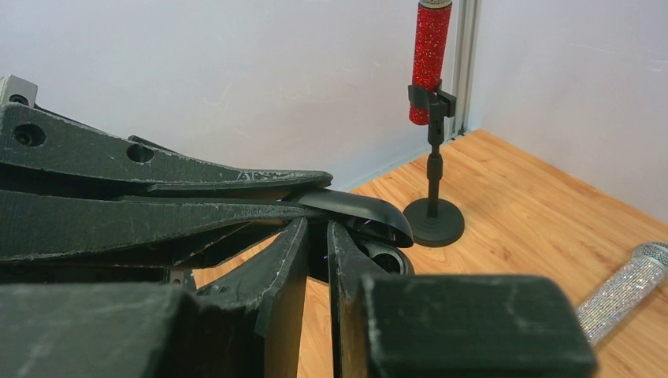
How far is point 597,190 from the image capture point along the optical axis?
1.991ft

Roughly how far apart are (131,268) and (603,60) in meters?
0.675

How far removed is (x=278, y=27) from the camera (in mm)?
533

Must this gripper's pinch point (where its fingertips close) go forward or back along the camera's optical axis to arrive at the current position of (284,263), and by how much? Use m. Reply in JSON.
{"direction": "back", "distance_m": 0.055}

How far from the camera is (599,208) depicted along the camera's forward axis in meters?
0.576

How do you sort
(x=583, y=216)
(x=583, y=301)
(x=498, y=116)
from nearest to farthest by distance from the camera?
(x=583, y=301)
(x=583, y=216)
(x=498, y=116)

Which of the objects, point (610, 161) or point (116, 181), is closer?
point (116, 181)

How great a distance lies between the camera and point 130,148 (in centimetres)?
12.9

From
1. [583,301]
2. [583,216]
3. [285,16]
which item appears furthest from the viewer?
[583,216]

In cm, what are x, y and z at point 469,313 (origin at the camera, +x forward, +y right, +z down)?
(3.2, 1.3, 1.2)

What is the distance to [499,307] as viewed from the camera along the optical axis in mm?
32

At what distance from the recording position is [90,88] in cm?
45.9

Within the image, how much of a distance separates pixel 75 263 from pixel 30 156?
0.039 meters

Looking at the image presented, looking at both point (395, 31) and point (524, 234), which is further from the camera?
point (395, 31)

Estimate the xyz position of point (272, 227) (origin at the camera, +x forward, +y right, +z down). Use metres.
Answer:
(0.157, -0.027, 0.019)

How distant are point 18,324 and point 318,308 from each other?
1.697ft

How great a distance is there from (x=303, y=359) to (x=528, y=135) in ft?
2.004

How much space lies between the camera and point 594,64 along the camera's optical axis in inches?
20.99

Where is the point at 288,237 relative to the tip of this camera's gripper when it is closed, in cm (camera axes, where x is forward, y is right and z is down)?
(-3.1, -0.9, 0.0)

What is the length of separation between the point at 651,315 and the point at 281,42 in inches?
25.47

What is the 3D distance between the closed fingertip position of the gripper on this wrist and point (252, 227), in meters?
0.033

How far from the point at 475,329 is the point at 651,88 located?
655 millimetres

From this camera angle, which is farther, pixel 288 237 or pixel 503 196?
pixel 503 196

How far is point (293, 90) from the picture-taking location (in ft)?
1.976

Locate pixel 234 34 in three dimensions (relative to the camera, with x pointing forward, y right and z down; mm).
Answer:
(508, -145, -231)

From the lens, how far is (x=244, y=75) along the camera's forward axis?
0.549 m

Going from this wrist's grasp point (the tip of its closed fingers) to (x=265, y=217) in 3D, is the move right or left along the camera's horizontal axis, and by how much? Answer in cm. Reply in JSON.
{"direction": "left", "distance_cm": 2.1}
